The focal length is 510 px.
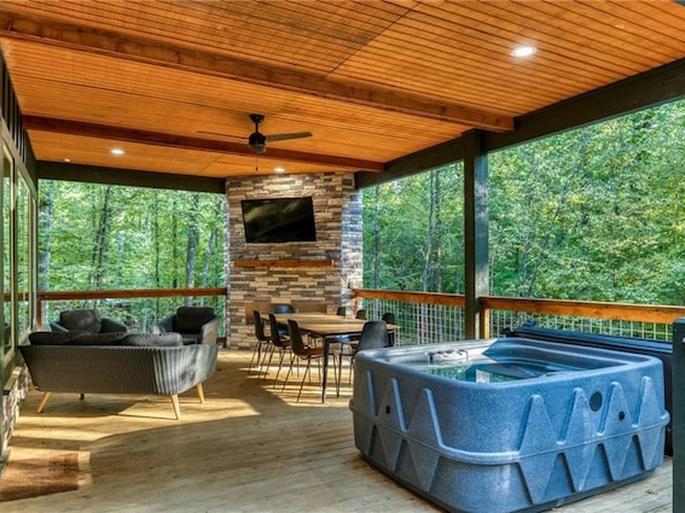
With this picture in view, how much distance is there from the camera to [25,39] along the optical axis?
3.42 metres

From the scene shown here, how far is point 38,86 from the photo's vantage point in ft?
15.4

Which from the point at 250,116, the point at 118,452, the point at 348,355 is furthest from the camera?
the point at 348,355

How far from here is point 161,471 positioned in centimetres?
329

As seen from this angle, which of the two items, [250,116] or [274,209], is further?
[274,209]

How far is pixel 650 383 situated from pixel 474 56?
263 centimetres

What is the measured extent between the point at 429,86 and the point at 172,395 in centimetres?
362

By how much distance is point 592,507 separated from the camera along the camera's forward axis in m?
2.70

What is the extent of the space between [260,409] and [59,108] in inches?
148

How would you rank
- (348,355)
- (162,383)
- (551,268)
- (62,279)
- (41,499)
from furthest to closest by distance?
1. (62,279)
2. (551,268)
3. (348,355)
4. (162,383)
5. (41,499)

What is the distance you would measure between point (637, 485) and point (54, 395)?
5437 millimetres

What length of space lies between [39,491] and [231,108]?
3734 mm

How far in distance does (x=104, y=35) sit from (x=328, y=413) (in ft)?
11.5

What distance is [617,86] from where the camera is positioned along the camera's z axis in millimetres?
4450

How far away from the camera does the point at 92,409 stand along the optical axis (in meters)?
4.86

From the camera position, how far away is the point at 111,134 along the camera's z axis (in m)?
6.08

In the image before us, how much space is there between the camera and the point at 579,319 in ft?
16.8

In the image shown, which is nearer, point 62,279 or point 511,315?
point 511,315

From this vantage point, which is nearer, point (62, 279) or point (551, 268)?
point (551, 268)

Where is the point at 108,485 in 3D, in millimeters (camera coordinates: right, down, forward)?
(-1405, 1376, 3059)

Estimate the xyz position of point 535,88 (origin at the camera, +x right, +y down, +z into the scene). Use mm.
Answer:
(1790, -1555, 4640)

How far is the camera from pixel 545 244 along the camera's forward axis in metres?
11.1

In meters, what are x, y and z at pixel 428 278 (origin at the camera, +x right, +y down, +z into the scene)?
(2.33, 0.59, 13.67)
